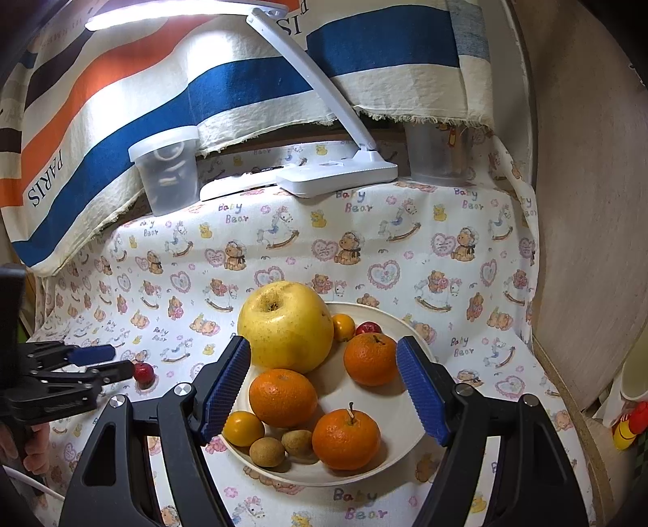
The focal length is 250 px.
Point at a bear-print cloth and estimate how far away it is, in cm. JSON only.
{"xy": [448, 260], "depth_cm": 24.7}
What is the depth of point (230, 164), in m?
0.34
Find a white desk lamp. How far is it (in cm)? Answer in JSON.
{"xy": [367, 167], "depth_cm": 24.7}
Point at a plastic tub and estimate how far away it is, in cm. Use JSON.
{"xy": [437, 148], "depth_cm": 22.9}
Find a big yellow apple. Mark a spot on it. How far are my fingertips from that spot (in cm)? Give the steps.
Where the fingertips would meet: pixel (326, 341), depth ≈ 12.9 cm
Big yellow apple: pixel (284, 319), depth ≈ 18.7 cm
Forward = object depth - fingertip depth = 18.7 - 12.9 = 5.8 cm
Right of the fingertips ≈ -3.1 cm
Down from the fingertips ≈ -0.1 cm
Straight-line distance = √(forward² + right² + down²) = √(5.8² + (-3.1)² + (-0.1)²) = 6.6 cm
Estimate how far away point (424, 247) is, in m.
0.26
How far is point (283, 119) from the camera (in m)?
0.29
